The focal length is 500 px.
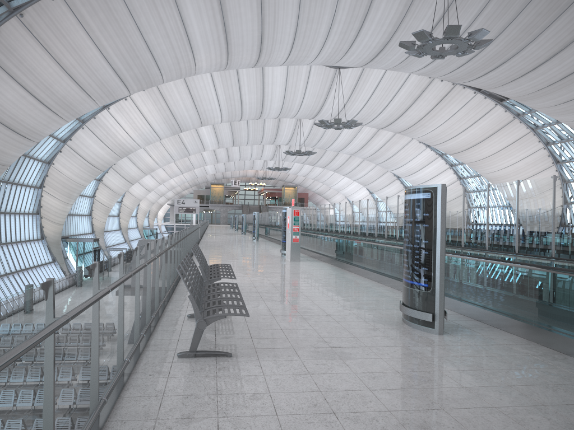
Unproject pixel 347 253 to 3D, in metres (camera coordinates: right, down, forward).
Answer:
(1.77, 1.12, 14.44)

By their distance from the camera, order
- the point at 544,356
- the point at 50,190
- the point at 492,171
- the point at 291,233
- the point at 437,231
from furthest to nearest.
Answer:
the point at 492,171 → the point at 50,190 → the point at 291,233 → the point at 437,231 → the point at 544,356

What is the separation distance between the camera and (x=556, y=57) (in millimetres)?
29363

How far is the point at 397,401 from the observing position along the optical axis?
12.6 feet

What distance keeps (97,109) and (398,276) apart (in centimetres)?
3535

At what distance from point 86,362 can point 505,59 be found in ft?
106

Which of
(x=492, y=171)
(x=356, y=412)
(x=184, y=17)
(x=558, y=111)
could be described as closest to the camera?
(x=356, y=412)

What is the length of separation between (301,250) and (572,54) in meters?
20.8

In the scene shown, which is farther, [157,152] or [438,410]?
[157,152]

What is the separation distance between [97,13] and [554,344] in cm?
2382

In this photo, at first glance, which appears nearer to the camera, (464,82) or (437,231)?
(437,231)

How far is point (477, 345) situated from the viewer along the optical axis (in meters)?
5.68

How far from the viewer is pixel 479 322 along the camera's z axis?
7008 mm

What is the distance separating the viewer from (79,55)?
81.1 ft

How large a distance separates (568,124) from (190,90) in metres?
29.7

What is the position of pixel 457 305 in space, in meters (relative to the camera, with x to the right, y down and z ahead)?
(2.66, 1.42, 7.75)

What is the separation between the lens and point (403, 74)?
4254 cm

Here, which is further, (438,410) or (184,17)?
(184,17)

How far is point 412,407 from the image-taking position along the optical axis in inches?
147

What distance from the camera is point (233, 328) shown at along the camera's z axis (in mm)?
6263

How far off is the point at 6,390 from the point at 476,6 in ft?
96.4

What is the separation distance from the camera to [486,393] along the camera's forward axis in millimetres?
4078

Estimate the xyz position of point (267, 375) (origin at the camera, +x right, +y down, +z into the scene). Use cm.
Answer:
(-17, 143, 440)
